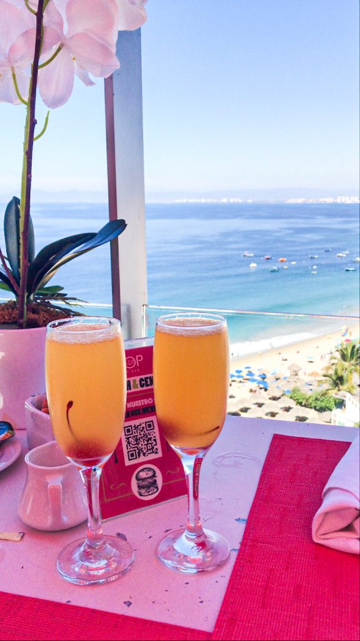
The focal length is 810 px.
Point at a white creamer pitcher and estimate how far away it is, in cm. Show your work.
Position in the image: (52, 490)
Opposite edges: (45, 444), (57, 529)
Span in pixels = sqrt((57 - 45)**2 + (529 - 444)**2) = 86 px
Physical span ~ 7.3 cm
Distance from the camera = focal length * physical span / span in pixels = 810 * 7.3 / 86 = 68.8 cm
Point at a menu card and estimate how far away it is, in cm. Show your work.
Position in the image: (139, 446)
Opposite edges: (137, 509), (144, 340)
Span in pixels = sqrt((144 - 137)**2 + (509 - 340)**2) = 169 px
Physical span ~ 15.0 cm
Distance from the camera = focal length * physical span / span in pixels = 810 * 15.0 / 169 = 71.9 cm
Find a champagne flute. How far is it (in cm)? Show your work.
Position in the image: (87, 430)
Opposite edges: (82, 317), (95, 582)
Span in pixels = sqrt((95 - 82)**2 + (582 - 317)**2) = 265 px
Physical span ~ 21.2 cm
Distance from the camera = focal length * physical span / span in pixels = 810 * 21.2 / 265 = 64.8 cm
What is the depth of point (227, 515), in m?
0.694
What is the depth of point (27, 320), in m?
0.831
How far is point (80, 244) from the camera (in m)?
0.861
